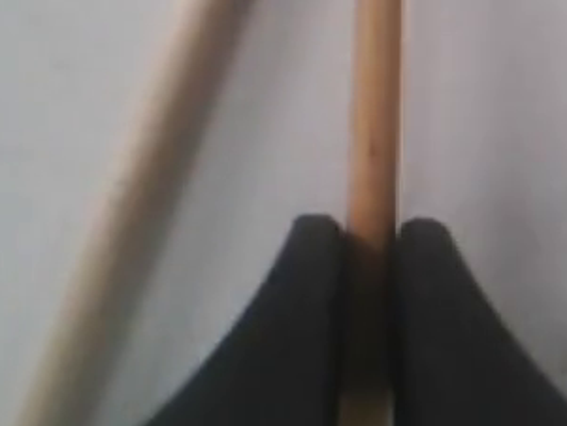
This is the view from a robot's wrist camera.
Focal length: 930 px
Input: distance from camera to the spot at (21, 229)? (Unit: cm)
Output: 14.0
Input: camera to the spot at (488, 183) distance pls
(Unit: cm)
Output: 13.6
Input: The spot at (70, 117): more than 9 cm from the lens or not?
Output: yes
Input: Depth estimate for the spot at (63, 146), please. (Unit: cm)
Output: 13.7
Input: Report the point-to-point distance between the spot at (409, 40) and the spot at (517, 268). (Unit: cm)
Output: 3.8
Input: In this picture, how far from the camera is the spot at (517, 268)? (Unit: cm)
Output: 13.8
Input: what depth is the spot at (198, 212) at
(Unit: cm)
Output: 13.9
